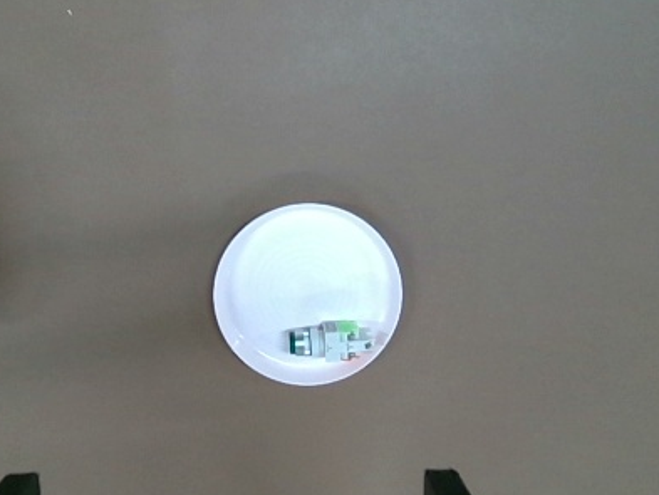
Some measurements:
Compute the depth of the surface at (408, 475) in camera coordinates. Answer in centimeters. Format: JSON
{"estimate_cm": 70.2}
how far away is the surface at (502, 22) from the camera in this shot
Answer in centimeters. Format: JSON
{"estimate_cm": 61.4}
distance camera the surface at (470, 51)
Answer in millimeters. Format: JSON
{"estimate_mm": 618}
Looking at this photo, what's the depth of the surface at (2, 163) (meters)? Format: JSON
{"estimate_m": 0.606}
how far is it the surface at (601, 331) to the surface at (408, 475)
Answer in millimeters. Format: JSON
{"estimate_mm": 250}
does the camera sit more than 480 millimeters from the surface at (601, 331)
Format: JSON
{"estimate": true}
